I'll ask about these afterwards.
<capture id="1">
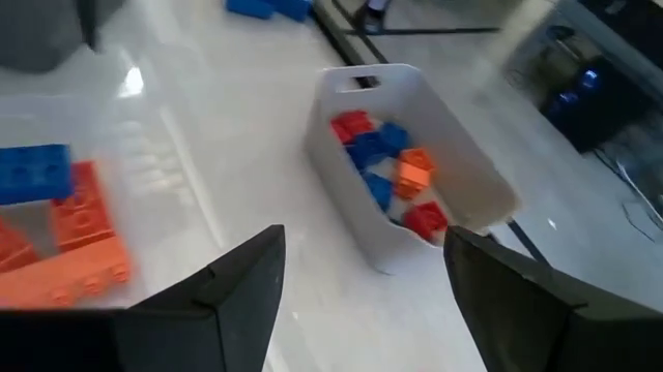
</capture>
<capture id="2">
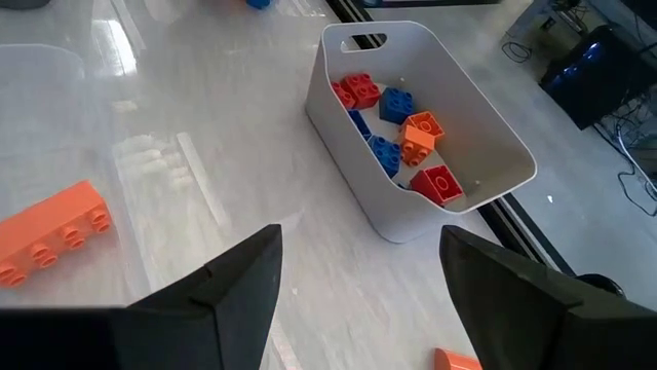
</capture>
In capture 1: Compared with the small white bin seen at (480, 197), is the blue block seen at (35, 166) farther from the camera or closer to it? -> Closer.
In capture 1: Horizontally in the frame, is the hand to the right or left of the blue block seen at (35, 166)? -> Right.
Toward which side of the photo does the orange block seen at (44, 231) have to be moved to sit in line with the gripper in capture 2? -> Right.
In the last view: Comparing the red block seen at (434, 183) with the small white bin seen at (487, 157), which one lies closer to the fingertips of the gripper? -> The red block.
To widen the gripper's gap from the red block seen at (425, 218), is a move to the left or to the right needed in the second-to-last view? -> Left.
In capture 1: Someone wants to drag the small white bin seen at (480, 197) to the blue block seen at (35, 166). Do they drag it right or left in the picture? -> Left.
